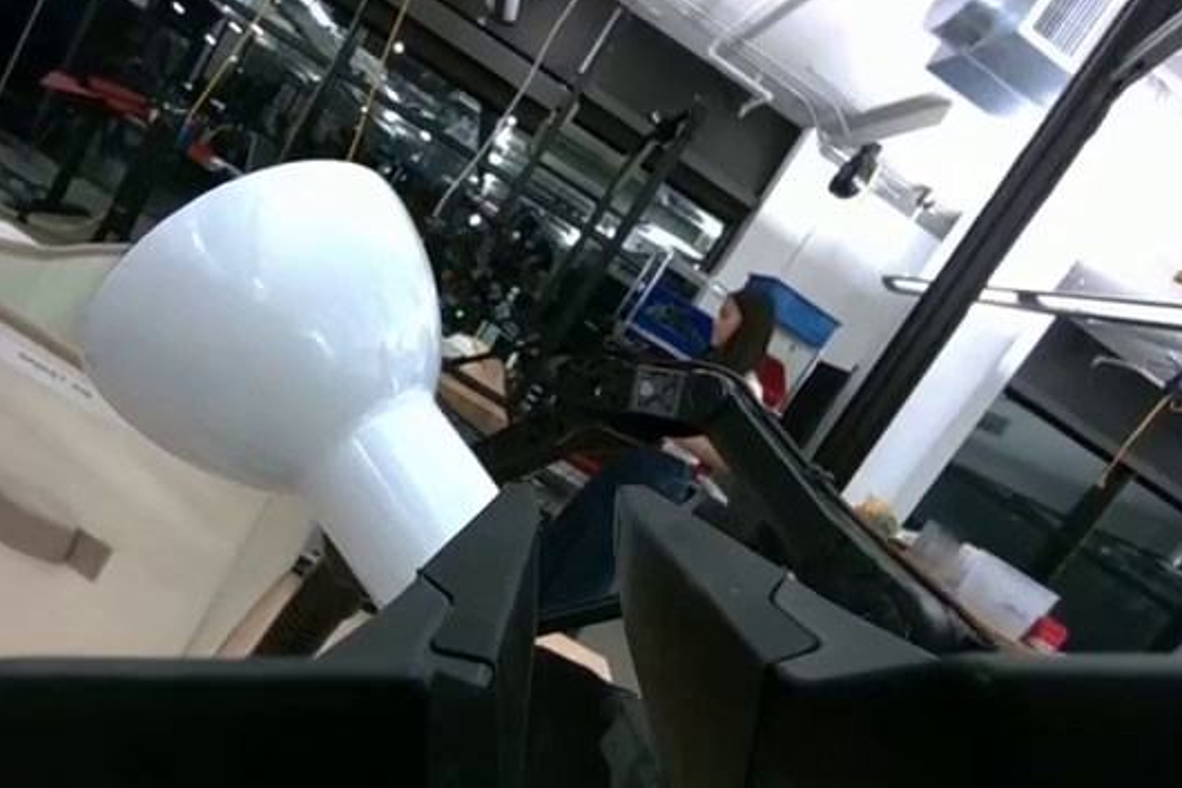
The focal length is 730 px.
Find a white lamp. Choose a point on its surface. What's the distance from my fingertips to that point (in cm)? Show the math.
Where the fingertips would meet: pixel (569, 521), depth ≈ 11.0 cm
White lamp: pixel (264, 327), depth ≈ 21.9 cm
Ahead = object depth − fingertip depth = 21.9 − 11.0 = 10.9 cm
Right of the fingertips ≈ -8.2 cm
Down from the fingertips ≈ -4.0 cm
Straight-line distance = √(ahead² + right² + down²) = √(10.9² + (-8.2)² + (-4.0)²) = 14.2 cm
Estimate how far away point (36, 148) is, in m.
4.684
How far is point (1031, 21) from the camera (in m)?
2.747
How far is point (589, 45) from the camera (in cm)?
498.4
